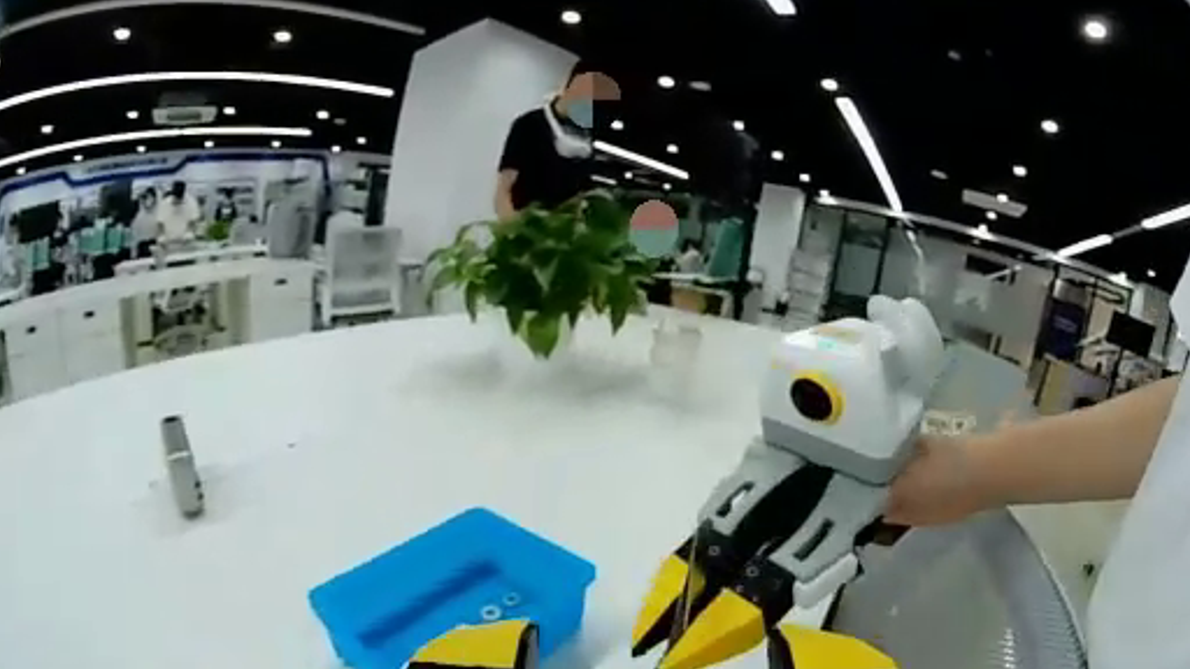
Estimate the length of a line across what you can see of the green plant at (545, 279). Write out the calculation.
Physical size ≈ 31.1 cm
Endpoints: (465, 302), (640, 253)
Apparent size = sqrt((640 - 465)^2 + (302 - 253)^2) = 182 px
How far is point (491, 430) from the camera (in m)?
0.626
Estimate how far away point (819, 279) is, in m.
5.558
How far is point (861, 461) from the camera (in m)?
0.209
